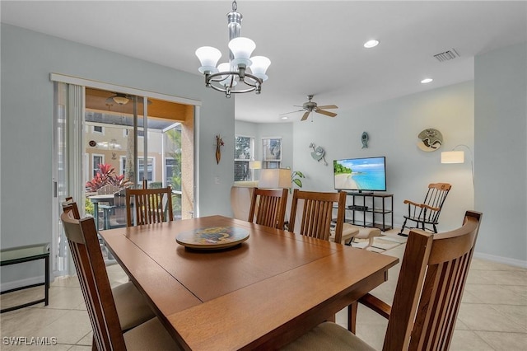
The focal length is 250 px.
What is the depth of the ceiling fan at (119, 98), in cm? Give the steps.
Edge pixels: (109, 96), (129, 101)
Physical size ≈ 28.2 cm
Size in the image = √((129 - 109)² + (101 - 96)²) = 21 px
Distance from the camera = focal length · physical size / size in the image = 250 · 28.2 / 21 = 335.7 cm
